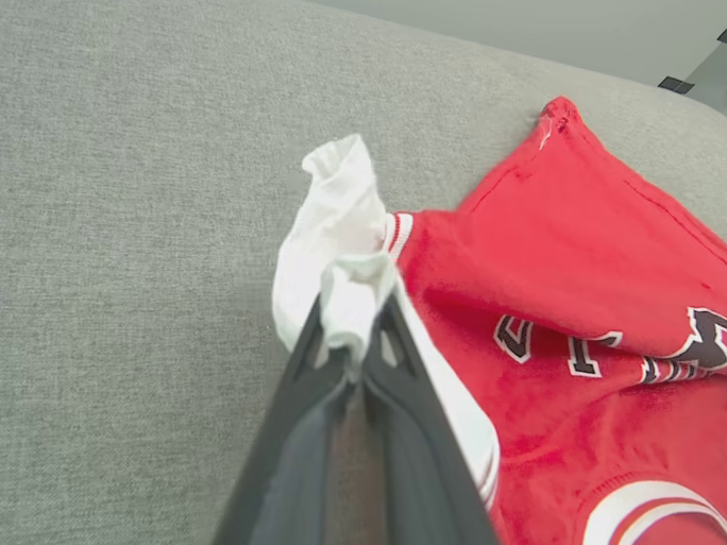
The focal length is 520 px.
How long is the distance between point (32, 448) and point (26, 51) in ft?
0.64

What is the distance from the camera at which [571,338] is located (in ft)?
0.79

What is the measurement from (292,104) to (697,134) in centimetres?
43.6

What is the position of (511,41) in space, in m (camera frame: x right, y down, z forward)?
(0.200, -0.312, 0.702)

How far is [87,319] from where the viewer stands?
18.1 centimetres

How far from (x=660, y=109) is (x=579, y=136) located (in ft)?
0.71

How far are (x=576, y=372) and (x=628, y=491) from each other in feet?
0.17

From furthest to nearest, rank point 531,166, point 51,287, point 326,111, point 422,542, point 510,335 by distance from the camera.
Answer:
point 531,166
point 326,111
point 510,335
point 51,287
point 422,542

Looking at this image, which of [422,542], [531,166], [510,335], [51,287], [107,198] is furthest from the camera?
[531,166]

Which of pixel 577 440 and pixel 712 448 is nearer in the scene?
pixel 577 440

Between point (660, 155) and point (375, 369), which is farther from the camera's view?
point (660, 155)

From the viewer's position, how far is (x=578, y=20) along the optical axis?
0.69 m

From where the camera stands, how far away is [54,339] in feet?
0.57

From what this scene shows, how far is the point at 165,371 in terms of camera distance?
18.2 cm

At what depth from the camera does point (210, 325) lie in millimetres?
197

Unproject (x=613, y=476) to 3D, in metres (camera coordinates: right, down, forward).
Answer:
(0.105, 0.086, 0.222)

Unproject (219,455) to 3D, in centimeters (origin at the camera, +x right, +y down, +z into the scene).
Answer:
(-4.9, 6.3, 17.6)

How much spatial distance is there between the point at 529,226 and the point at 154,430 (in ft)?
0.72

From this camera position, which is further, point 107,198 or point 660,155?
point 660,155

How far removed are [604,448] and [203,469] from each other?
16.8 centimetres

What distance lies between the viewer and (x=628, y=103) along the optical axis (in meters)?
0.50

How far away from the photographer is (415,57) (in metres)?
0.38

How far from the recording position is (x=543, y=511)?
0.20 m
